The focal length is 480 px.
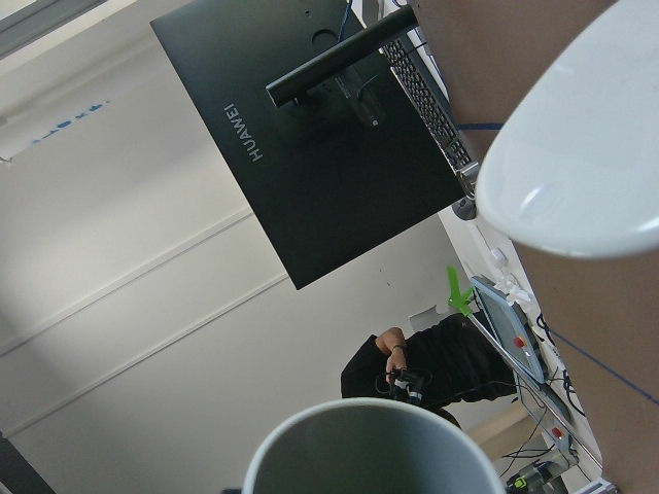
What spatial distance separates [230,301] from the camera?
2730mm

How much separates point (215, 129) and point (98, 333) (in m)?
2.30

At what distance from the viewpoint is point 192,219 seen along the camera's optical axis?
104.16 inches

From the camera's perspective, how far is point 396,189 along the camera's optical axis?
770 millimetres

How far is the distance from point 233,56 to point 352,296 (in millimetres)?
2119

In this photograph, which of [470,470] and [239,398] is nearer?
[470,470]

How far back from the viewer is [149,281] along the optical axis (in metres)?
2.67

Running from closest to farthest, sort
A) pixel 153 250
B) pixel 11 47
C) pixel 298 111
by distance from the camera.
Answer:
pixel 11 47
pixel 298 111
pixel 153 250

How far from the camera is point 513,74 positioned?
1.742 ft

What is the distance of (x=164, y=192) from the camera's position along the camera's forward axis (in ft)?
8.56

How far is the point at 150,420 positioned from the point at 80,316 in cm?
72.5

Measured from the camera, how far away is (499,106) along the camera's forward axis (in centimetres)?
59.6

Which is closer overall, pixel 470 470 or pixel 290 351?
pixel 470 470

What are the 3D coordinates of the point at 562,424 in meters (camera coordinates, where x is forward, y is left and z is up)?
(1.305, -0.637, -0.493)

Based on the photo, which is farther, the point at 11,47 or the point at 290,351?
the point at 290,351

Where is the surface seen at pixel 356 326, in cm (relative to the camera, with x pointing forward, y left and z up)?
(283.6, -15.5, -48.6)

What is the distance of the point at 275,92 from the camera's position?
0.71m

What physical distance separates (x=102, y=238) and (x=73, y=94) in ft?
2.81

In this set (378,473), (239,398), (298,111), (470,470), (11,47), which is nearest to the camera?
(470,470)

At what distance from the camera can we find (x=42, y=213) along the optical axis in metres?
2.56

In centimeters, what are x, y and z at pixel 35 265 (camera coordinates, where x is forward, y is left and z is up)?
(259.0, 160.9, -10.7)

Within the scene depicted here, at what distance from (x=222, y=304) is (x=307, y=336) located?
52.6cm

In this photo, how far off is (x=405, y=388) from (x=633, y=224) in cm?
180.5
